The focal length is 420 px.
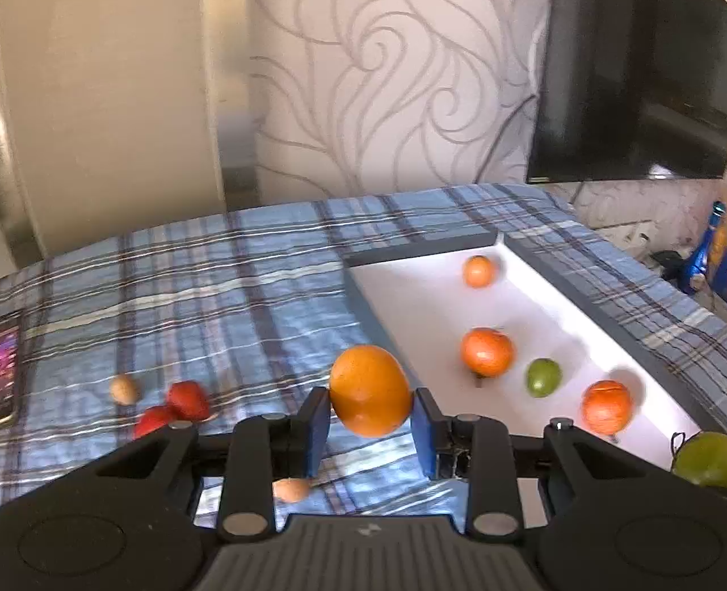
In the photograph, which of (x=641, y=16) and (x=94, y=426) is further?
(x=641, y=16)

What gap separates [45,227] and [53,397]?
323 millimetres

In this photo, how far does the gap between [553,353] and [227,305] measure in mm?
285

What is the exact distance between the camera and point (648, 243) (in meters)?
1.076

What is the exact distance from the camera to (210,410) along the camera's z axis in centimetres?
26.4

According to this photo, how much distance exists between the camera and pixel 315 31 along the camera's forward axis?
19.93 inches

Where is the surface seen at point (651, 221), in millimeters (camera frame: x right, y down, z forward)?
(853, -222, 1036)

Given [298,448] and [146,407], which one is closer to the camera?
[298,448]

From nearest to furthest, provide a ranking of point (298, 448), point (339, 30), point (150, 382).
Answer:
1. point (298, 448)
2. point (150, 382)
3. point (339, 30)

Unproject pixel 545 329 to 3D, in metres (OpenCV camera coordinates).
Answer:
(0.158, 0.029, 0.345)

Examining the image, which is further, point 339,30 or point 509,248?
point 339,30

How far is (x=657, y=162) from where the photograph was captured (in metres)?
0.789

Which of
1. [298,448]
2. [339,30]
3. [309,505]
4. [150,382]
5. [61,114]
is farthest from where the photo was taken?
[339,30]

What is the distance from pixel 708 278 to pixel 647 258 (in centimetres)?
26.5

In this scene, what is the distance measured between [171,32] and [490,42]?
1.623ft

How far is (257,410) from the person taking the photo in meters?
0.278

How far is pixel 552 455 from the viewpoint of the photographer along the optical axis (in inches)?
3.22

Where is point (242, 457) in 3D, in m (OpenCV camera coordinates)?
(-0.025, 0.033, 0.081)

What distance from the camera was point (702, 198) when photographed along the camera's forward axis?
1.105 m

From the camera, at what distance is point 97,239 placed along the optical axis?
1.665 feet

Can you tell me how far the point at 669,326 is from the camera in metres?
0.352

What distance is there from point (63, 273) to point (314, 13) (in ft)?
1.513

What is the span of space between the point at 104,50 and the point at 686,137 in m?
1.199
